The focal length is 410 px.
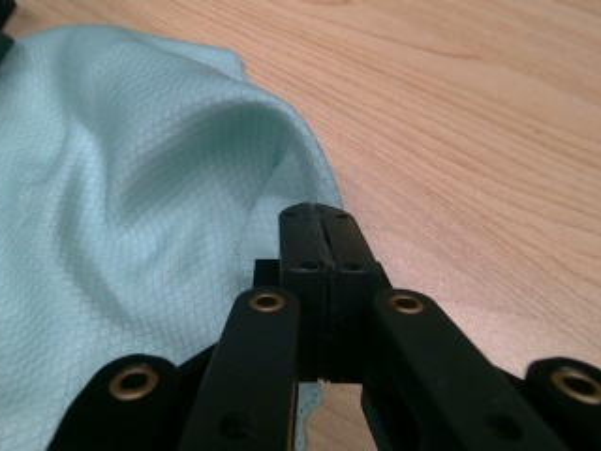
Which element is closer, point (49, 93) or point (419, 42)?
point (49, 93)

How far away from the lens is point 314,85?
17.1 cm

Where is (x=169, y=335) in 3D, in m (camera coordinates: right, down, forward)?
(-0.034, 0.028, 0.104)

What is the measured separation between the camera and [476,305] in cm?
13.4

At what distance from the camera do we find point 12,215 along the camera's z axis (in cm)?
13.6

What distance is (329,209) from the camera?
0.11 metres

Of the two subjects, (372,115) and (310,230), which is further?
(372,115)

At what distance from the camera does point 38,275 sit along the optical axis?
12.6 cm

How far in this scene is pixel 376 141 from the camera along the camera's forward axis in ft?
0.53

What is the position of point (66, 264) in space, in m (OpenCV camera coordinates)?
(-0.076, 0.013, 0.128)

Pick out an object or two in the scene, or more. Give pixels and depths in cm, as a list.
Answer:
- cloth [72,188]: 13.8 cm

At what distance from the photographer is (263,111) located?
12.3cm

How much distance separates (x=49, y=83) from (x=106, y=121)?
3.8 cm

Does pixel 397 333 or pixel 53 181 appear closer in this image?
pixel 397 333

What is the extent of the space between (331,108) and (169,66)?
0.216 feet

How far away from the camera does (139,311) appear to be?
0.353 ft

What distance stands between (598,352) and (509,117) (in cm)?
9.1

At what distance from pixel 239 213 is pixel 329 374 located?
2.50 inches
